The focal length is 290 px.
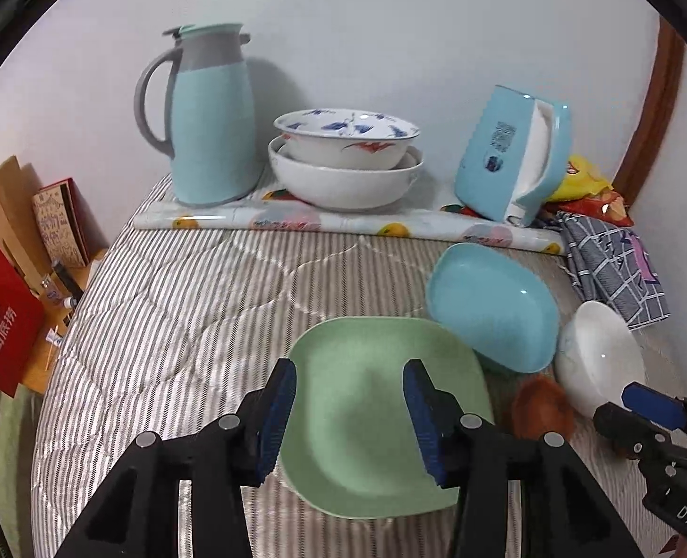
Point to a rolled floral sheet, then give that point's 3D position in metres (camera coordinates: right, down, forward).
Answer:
[344,221], at (0.001, -0.064, 0.321)

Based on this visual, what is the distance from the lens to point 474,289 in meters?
0.286

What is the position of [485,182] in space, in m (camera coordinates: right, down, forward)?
(0.197, -0.138, 0.358)

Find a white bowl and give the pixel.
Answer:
(600, 356)

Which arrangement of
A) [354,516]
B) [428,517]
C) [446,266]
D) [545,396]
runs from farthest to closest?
1. [446,266]
2. [545,396]
3. [428,517]
4. [354,516]

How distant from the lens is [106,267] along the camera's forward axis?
0.884 feet

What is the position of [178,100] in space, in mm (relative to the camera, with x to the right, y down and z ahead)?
(-191, -208, 249)

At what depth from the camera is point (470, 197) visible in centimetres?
38.8

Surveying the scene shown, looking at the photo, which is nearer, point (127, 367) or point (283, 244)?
point (127, 367)

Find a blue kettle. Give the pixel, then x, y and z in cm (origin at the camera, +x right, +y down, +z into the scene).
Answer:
(509, 153), at (21.8, -16.9, 31.4)

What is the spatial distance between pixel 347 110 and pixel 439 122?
6.14 inches

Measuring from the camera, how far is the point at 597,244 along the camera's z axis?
0.286 metres

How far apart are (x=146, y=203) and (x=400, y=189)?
0.364 meters

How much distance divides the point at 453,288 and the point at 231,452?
264 millimetres

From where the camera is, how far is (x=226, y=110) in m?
0.280

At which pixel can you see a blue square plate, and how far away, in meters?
(491, 306), 0.274 meters

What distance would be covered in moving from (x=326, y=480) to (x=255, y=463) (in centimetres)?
12.2

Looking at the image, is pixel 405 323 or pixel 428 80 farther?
pixel 428 80

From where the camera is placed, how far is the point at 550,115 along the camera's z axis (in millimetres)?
241

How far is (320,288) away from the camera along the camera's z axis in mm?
278

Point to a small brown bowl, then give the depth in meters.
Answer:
(539, 410), 0.190 meters

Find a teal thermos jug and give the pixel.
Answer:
(208, 121)

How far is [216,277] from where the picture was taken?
27.5 cm
